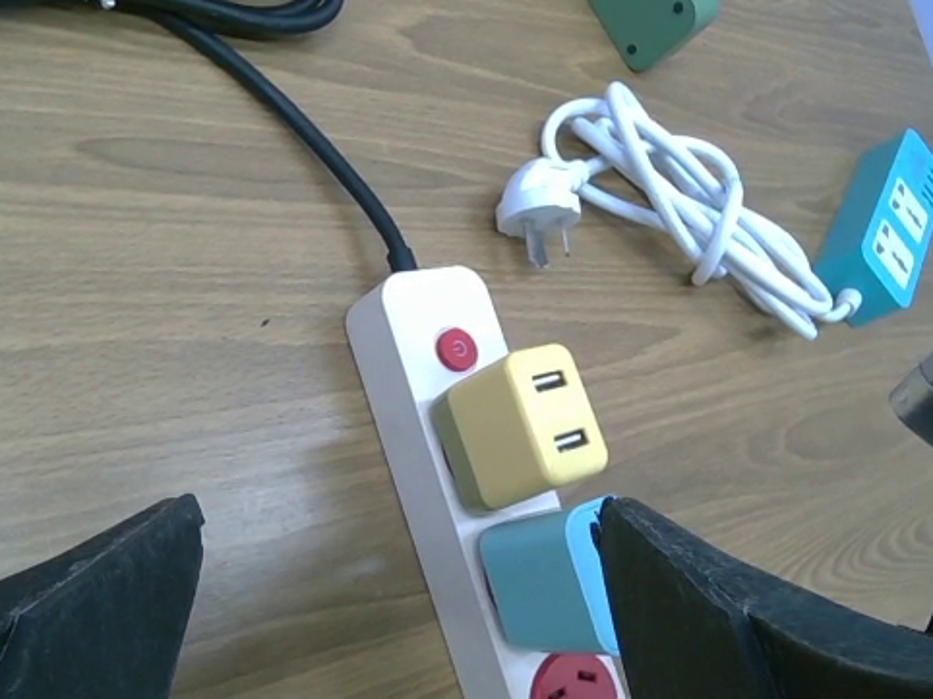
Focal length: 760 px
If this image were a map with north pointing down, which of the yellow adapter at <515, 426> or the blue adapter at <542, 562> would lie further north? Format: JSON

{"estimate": "the blue adapter"}

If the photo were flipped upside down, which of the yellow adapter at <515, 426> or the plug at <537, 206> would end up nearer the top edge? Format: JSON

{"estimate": "the yellow adapter"}

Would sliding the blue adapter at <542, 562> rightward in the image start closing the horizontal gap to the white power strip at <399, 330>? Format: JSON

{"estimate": "no"}

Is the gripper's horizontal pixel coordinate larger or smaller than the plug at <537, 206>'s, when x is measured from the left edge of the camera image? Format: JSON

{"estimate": "smaller"}

